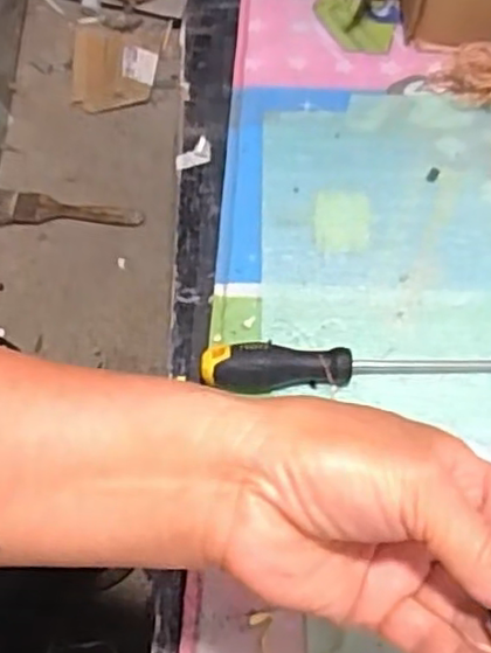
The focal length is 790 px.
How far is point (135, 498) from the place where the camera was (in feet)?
0.847

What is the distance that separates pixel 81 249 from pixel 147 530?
0.732 m

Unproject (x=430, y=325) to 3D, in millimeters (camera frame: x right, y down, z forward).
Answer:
(127, -1, 535)

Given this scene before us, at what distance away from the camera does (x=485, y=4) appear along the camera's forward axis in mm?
644

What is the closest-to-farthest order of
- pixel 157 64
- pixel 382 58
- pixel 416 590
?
pixel 416 590 → pixel 382 58 → pixel 157 64

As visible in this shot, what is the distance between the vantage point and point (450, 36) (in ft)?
2.232

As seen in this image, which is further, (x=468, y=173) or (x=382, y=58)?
(x=382, y=58)

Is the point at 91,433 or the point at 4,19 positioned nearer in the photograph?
the point at 91,433

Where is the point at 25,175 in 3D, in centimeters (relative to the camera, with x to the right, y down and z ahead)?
(-28.0, -19.1, 101.2)

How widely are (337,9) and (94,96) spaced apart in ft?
1.501

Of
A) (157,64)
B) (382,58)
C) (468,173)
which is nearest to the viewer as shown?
(468,173)

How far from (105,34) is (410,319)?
80.6 cm

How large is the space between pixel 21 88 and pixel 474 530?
3.330 feet

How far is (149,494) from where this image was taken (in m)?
0.257

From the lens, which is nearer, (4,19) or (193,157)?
(193,157)

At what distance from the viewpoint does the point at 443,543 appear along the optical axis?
0.793 ft

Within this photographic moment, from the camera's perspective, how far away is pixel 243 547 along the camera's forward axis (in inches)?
9.84

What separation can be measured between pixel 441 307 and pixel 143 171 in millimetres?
574

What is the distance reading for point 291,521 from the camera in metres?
0.246

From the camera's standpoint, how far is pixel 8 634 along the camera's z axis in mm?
677

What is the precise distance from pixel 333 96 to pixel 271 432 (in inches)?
18.76

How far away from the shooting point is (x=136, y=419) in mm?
262

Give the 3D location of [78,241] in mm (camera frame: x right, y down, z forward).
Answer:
(-201, -103, 959)
